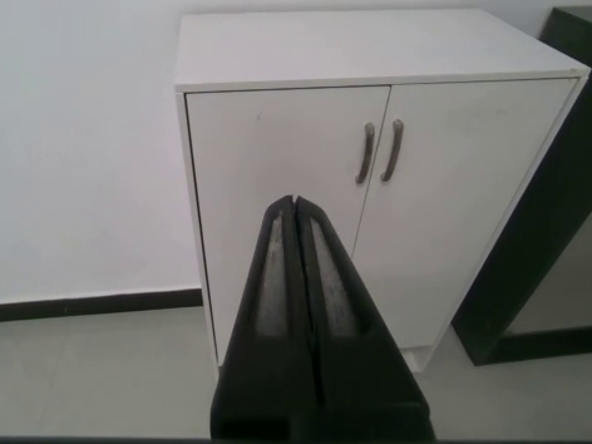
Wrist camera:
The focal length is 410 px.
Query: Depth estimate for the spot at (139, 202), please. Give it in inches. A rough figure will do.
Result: 34
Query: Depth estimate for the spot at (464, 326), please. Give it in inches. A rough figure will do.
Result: 43
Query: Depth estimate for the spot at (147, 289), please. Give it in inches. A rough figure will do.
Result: 42
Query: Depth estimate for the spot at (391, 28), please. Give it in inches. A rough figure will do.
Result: 25
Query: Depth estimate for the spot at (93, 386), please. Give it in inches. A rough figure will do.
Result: 38
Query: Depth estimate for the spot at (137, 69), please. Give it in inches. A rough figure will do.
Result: 27
